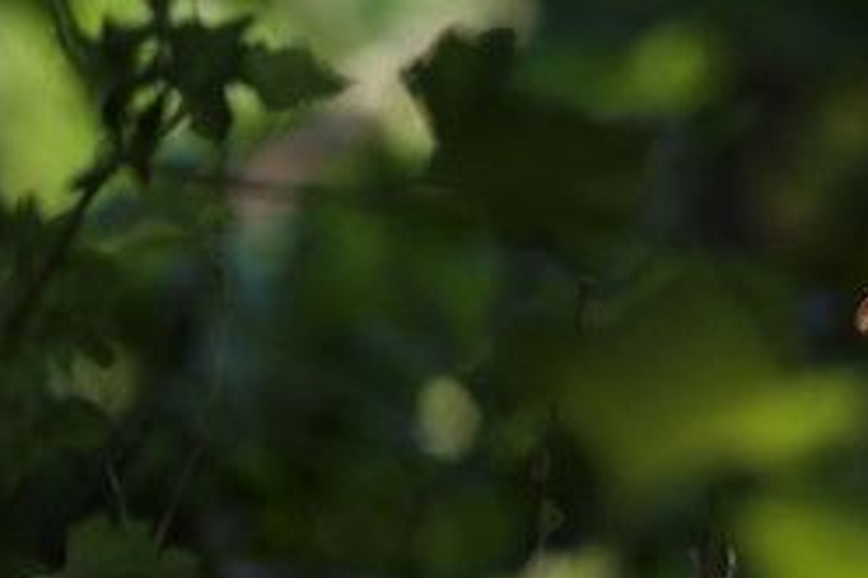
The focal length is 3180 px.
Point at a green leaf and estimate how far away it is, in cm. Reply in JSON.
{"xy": [526, 148], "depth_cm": 100.9}
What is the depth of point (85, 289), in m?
1.313
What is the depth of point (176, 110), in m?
1.121
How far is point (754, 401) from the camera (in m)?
0.812
